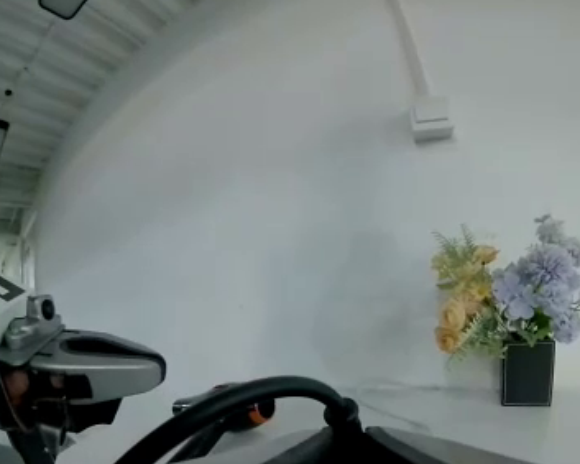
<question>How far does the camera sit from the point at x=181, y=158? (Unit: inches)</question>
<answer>It's 36.1 inches away.</answer>
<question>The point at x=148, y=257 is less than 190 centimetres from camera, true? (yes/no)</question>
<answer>yes</answer>
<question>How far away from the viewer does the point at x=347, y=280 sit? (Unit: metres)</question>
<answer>Somewhere near 0.538 metres.</answer>
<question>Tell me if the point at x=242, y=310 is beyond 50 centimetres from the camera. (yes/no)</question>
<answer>yes</answer>
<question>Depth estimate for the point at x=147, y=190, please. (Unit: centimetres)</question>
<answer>Maybe 99.9 centimetres.</answer>
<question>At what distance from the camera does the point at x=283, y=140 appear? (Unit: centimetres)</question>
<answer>The point at x=283, y=140 sits about 70.4 centimetres away.</answer>
